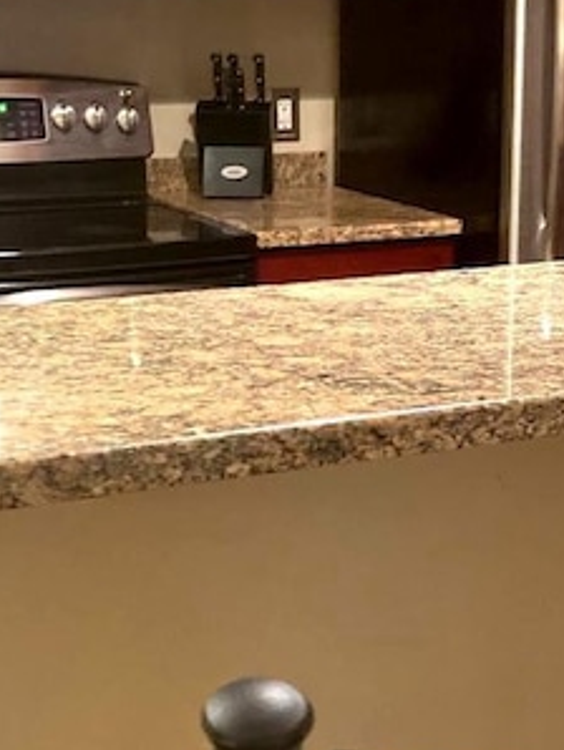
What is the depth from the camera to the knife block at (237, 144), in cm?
362.1
